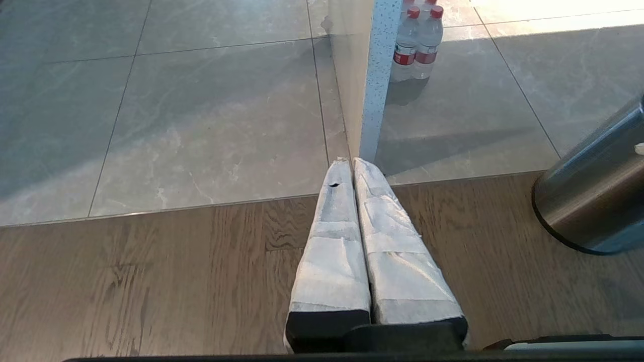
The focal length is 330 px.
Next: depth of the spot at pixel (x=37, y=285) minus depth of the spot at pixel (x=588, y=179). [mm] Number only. 107
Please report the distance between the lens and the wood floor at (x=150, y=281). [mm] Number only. 735
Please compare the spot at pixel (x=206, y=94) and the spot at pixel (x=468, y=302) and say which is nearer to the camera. spot at pixel (x=468, y=302)
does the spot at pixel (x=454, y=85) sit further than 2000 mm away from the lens no
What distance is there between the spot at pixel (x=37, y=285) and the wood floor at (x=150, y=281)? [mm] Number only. 257
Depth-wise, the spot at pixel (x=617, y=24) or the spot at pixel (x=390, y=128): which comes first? spot at pixel (x=390, y=128)
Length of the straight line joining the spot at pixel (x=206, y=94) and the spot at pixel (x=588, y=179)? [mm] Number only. 1004
